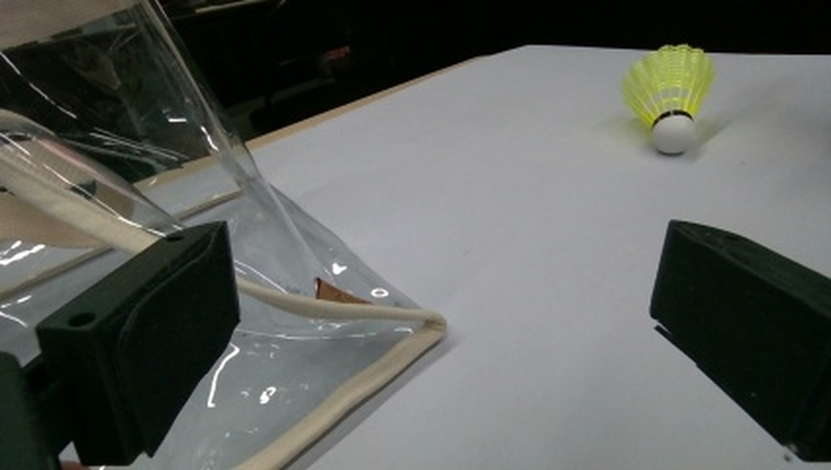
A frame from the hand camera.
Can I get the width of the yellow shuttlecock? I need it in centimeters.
5.8 centimeters
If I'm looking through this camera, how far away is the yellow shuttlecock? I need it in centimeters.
31.4 centimeters
